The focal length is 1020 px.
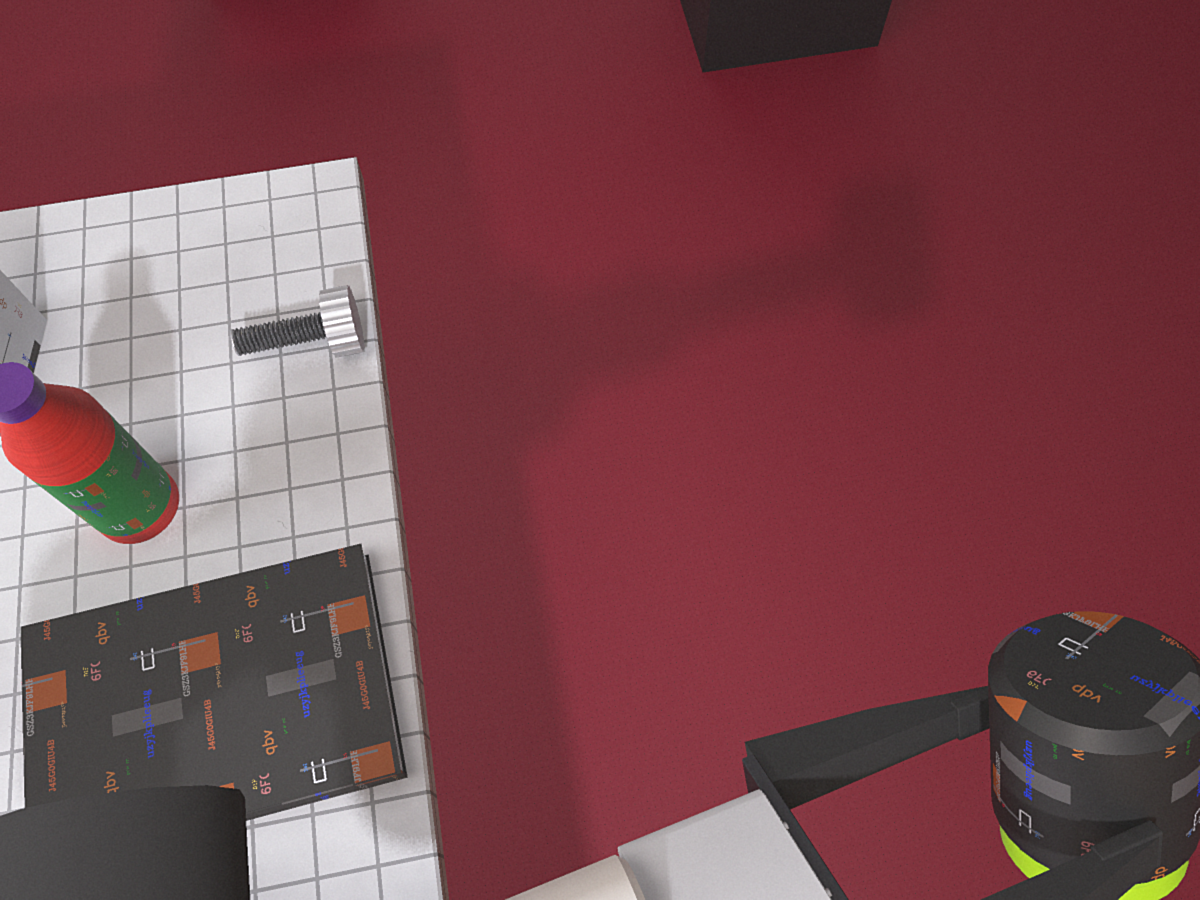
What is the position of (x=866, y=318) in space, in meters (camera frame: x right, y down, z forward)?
(0.421, -0.208, 1.614)

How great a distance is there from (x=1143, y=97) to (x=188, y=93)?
1690 millimetres

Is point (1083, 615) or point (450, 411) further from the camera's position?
point (450, 411)

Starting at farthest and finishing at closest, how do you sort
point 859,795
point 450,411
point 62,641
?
point 450,411 → point 859,795 → point 62,641

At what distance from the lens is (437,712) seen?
4.466ft

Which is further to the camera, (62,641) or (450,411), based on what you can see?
(450,411)

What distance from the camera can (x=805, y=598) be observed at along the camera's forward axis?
1423 millimetres

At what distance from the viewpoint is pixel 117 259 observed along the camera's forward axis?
30.23 inches

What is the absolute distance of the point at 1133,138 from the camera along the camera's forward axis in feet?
5.780

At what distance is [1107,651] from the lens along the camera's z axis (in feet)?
1.310

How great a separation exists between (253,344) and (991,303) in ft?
4.169

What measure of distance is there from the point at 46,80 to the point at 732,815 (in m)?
1.947

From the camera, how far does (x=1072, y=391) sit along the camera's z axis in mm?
1556

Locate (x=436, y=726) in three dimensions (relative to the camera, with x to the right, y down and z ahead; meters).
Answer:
(-0.217, 0.366, 1.354)

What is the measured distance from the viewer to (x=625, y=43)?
1.863m

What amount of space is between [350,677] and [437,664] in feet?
2.607

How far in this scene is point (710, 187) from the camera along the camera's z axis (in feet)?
5.657
